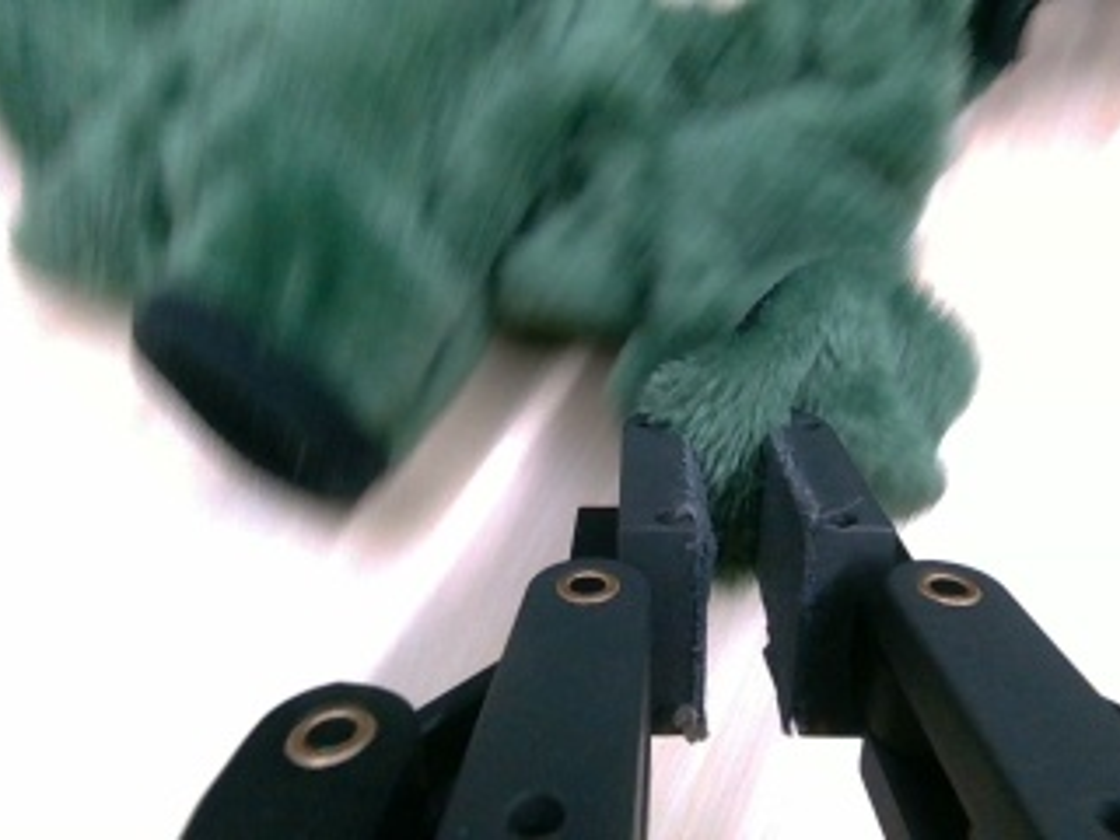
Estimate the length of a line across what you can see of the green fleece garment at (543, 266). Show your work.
True span ≈ 17.7 cm
Opposite edges: (40, 266), (908, 266)
Apparent span = 908 − 40 = 868 px
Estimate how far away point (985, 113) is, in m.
0.234
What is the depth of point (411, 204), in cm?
12.5
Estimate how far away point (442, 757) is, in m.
0.062
